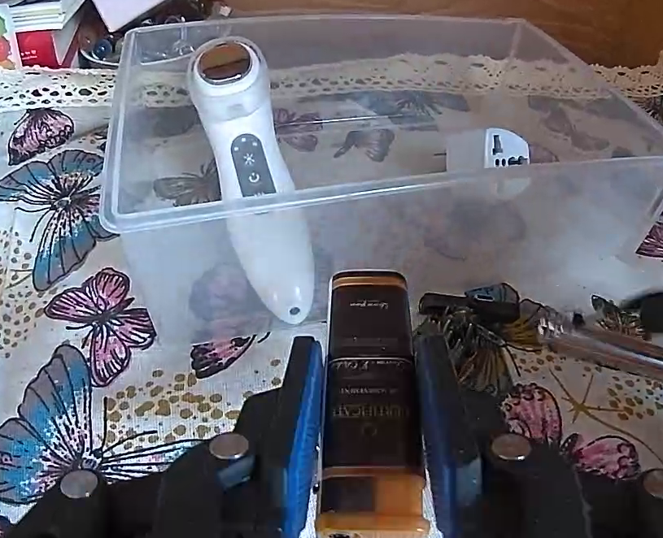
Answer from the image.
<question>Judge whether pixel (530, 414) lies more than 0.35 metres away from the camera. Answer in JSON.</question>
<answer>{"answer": false}</answer>
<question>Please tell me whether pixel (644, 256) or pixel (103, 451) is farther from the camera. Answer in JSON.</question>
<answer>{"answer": "pixel (644, 256)"}</answer>
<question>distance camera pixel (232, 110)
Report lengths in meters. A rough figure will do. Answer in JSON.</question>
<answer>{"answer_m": 0.22}</answer>
